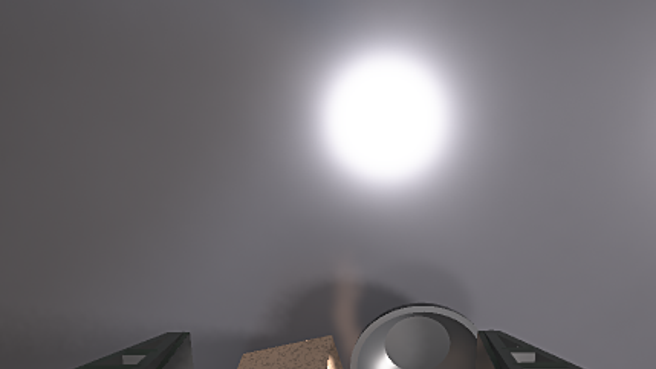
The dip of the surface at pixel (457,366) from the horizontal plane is 45 degrees.
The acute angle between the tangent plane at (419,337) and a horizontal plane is 0 degrees.
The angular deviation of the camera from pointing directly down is 17 degrees.
